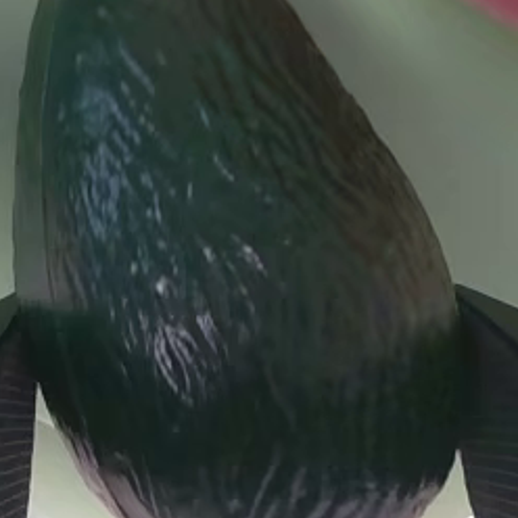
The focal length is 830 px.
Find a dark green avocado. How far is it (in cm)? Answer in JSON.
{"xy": [209, 182], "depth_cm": 8.7}
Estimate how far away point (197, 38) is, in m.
0.088
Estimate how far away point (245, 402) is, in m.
0.087
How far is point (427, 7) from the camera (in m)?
0.127
